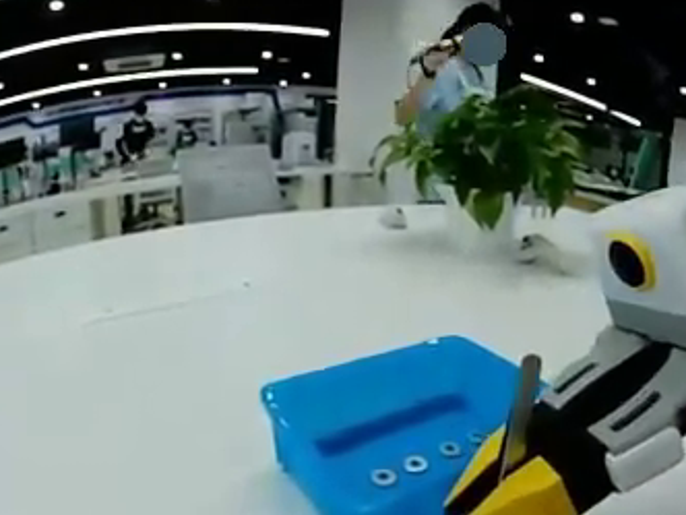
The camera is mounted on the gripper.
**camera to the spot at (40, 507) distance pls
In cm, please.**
Its depth is about 20.0 centimeters.

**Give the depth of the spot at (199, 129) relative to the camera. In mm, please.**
Estimated at 4830 millimeters.

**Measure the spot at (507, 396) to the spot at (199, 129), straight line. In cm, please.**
About 516.9 centimeters.

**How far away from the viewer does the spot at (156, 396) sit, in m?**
It's about 0.339 meters away.

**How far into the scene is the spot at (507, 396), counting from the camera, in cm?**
Roughly 28.3 centimeters from the viewpoint.

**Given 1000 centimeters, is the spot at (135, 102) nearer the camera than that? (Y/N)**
Y.

